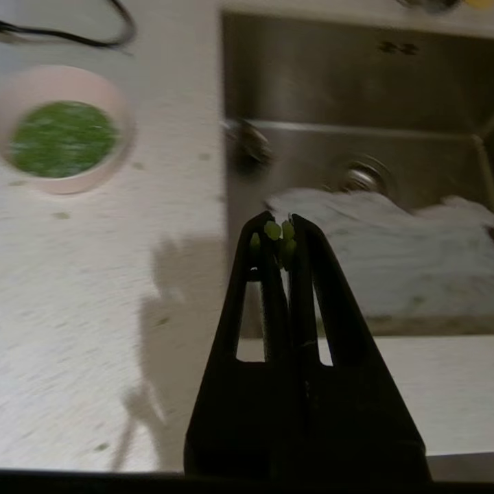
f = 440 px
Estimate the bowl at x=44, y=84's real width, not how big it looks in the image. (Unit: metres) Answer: 0.125 metres
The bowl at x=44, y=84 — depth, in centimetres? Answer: 40.9 centimetres
